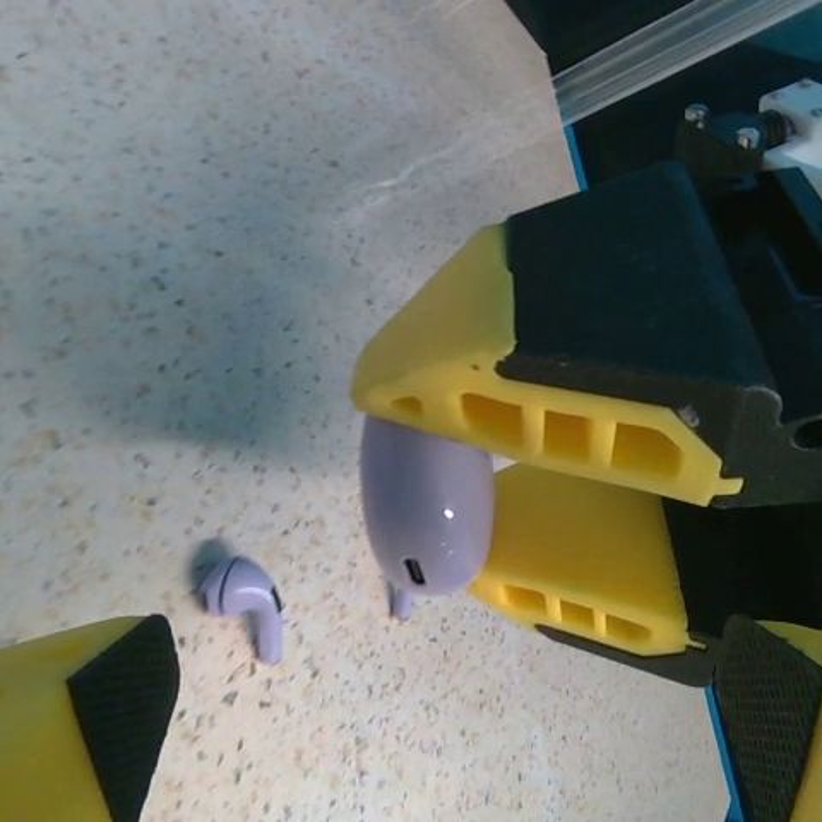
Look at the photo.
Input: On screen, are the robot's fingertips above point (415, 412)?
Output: no
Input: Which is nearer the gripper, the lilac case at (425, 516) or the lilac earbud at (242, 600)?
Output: the lilac case
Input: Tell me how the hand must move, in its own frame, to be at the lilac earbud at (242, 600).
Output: 5.2 cm to the left / 4.7 cm down / 6.0 cm forward
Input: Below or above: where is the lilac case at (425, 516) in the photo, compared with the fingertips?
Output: above
